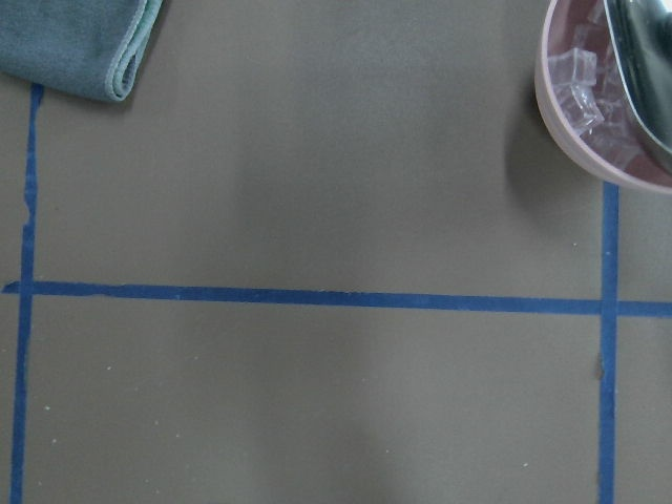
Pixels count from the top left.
The spot at pixel (391, 403) is how far from the camera?
a: 1.09 m b: 1.96 m c: 0.33 m d: 0.60 m
Answer: c
What's the as-the-crow-flies distance from the spot at pixel (480, 142) to the spot at pixel (287, 124)?
a: 0.13 m b: 0.24 m
Answer: a
Depth estimate for the spot at pixel (596, 405), please.
a: 0.33 m b: 0.16 m
Answer: a
what is distance of the spot at pixel (657, 253) to the camera
a: 0.32 m b: 0.95 m c: 0.55 m
Answer: a
Say the depth of the spot at pixel (480, 142).
a: 0.15 m b: 0.03 m c: 0.33 m d: 0.07 m
Answer: c
how far away is the spot at pixel (126, 482) from the camera in this shot
a: 0.18 m b: 0.10 m c: 0.34 m
Answer: c
